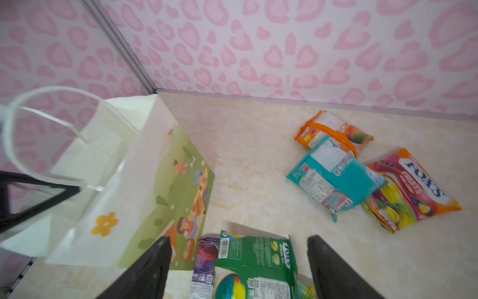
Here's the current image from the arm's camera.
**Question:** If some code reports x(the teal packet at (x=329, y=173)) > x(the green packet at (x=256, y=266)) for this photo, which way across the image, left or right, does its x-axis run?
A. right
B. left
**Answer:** A

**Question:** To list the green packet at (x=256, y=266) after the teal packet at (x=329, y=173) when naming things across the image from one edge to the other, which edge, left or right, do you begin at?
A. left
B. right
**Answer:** B

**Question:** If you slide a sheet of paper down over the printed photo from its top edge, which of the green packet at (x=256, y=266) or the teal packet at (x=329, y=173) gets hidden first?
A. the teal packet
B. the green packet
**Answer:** A

